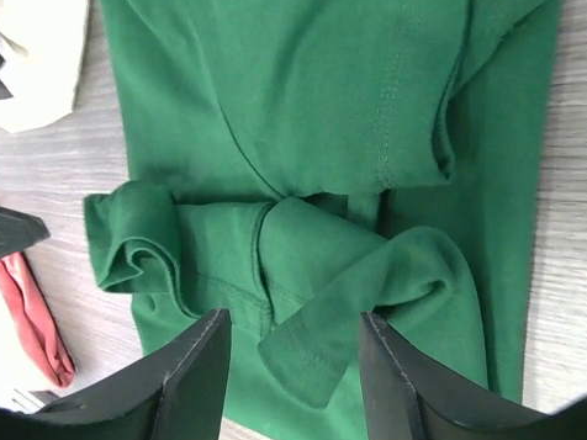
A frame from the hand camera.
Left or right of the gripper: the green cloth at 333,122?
right
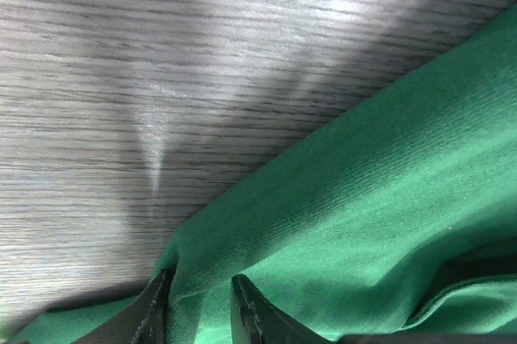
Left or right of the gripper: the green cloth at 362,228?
right
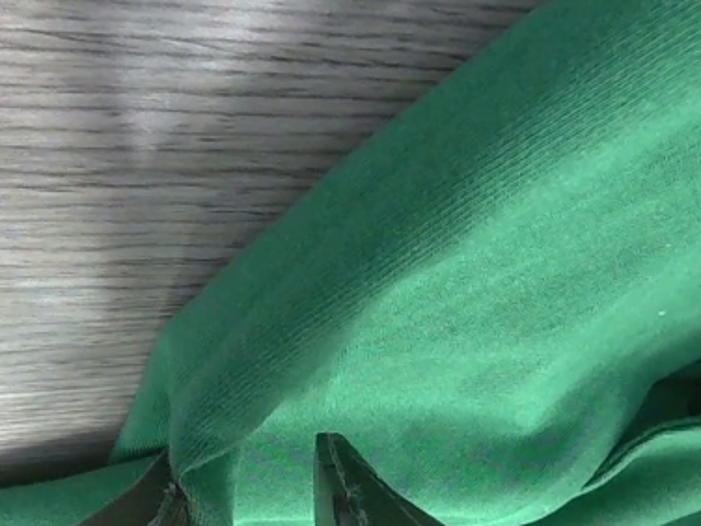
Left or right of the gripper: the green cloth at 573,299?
right
